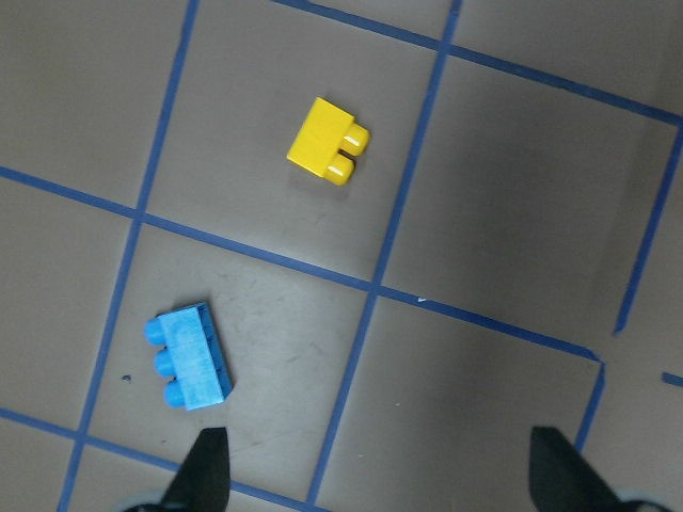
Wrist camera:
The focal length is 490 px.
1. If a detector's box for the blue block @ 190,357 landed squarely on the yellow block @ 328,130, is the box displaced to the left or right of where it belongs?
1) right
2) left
1
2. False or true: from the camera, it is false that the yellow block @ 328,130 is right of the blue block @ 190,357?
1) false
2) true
1
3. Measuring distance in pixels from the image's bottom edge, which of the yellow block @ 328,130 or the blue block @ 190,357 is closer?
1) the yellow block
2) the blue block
2
